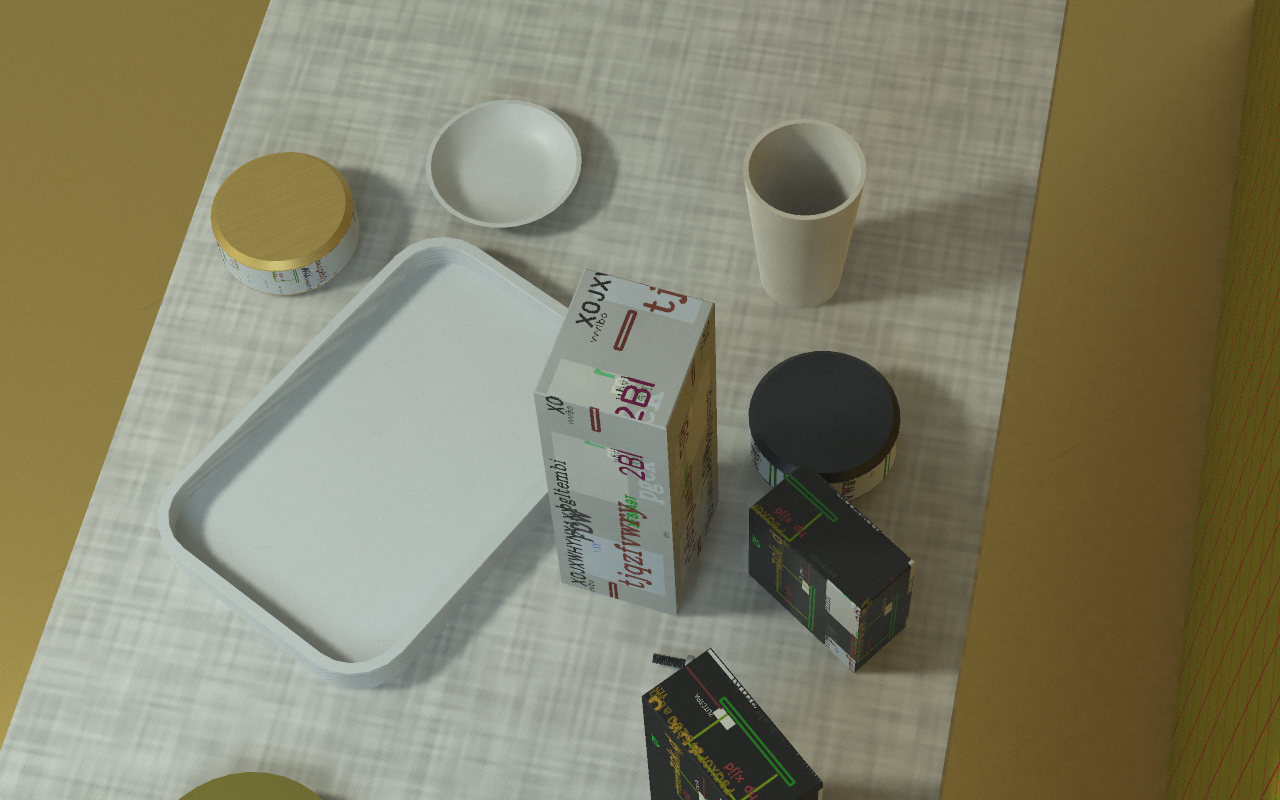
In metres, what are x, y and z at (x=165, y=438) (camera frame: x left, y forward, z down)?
(0.274, 1.420, 0.022)

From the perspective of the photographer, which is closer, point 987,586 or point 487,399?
point 487,399

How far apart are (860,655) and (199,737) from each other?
359 millimetres

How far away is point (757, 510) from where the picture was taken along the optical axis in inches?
50.88

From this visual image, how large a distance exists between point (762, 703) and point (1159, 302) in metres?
1.074

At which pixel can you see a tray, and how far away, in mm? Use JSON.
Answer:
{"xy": [377, 467], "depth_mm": 1402}

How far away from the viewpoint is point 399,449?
1.407 m

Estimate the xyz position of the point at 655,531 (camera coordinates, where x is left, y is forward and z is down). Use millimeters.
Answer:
(-8, 1267, 68)

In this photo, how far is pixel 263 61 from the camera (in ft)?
5.096

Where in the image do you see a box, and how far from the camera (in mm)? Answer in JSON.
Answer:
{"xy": [630, 439], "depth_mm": 1188}

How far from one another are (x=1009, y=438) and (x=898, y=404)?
860mm

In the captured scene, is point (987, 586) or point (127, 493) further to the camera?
point (987, 586)

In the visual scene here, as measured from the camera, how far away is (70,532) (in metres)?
2.204

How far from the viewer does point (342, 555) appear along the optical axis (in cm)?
137.5

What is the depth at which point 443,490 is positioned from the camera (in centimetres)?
139.3

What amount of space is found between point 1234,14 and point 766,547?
133.2 centimetres

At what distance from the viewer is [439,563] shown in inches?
53.95

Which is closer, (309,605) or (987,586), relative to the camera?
(309,605)

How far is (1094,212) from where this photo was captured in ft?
7.658
